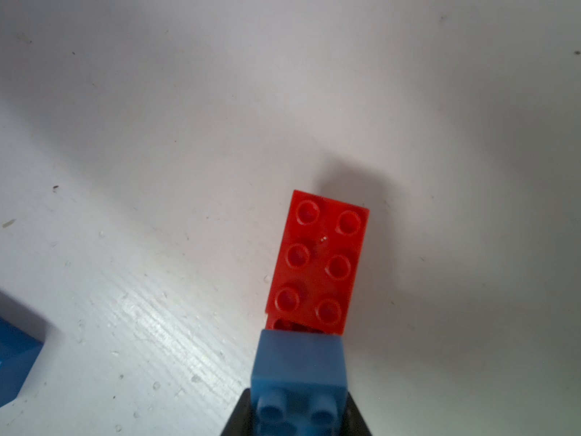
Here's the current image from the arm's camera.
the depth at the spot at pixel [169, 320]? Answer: It's roughly 0.136 m from the lens.
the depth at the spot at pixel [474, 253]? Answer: It's roughly 0.129 m from the lens.
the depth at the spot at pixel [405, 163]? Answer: It's roughly 0.135 m from the lens.
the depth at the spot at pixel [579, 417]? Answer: It's roughly 0.120 m from the lens.
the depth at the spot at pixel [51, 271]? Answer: It's roughly 0.141 m from the lens.
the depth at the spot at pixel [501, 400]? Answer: It's roughly 0.123 m from the lens.
